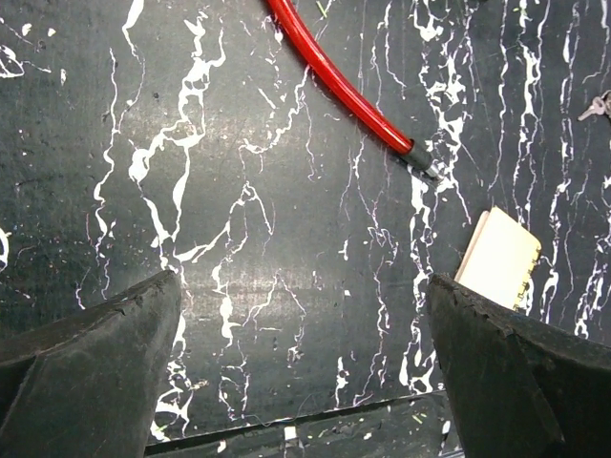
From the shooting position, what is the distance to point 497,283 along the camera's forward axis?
38.6cm

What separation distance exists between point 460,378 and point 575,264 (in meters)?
0.424

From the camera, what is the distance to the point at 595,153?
0.451 metres

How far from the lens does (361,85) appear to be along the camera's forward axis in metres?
0.320

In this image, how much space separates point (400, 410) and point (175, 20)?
355mm

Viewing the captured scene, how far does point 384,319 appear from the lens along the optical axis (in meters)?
0.347

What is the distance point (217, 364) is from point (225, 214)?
105 mm

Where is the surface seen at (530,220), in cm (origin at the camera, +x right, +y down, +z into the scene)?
(22.8, -0.8, 41.4)

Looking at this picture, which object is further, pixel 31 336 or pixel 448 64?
pixel 448 64

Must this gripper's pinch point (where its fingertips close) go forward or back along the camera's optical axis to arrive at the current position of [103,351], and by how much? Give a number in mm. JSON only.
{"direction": "back", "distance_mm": 57}

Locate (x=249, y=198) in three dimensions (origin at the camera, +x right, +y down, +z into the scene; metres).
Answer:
(-0.039, -0.021, 0.290)

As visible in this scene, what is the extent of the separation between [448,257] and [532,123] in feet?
0.540

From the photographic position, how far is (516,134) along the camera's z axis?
0.396 m

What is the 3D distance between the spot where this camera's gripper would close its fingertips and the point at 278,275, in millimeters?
156

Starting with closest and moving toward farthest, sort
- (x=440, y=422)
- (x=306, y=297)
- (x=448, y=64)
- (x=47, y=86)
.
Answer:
(x=47, y=86) → (x=306, y=297) → (x=448, y=64) → (x=440, y=422)

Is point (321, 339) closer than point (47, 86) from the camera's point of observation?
No

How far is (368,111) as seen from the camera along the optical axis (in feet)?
1.014

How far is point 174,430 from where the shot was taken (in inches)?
11.02

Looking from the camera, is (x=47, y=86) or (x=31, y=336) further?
(x=47, y=86)

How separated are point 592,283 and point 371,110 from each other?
35.7cm

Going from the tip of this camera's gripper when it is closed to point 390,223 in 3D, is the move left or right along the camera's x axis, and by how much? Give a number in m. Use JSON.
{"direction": "right", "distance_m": 0.072}

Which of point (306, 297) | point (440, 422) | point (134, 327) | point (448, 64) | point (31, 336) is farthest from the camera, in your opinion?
point (440, 422)

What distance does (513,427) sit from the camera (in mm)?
85

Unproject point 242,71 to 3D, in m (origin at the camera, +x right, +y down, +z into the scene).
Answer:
(-0.043, -0.107, 0.280)

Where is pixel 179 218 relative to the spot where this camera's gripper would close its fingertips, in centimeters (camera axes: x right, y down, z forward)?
(-8.1, -2.6, 12.1)

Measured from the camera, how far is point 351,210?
32.5cm

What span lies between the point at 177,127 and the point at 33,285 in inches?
5.00
